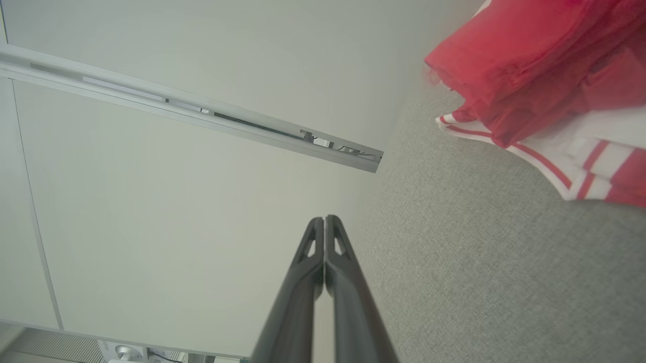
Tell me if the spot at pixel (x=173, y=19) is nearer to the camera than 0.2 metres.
nope
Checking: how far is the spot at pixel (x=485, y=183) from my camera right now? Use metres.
Maybe 0.185 metres.
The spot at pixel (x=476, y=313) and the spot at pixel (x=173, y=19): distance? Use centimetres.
My estimate is 78.8 centimetres.
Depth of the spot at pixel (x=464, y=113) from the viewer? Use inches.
Roughly 7.8 inches.
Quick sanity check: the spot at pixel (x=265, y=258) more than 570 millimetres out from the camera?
yep
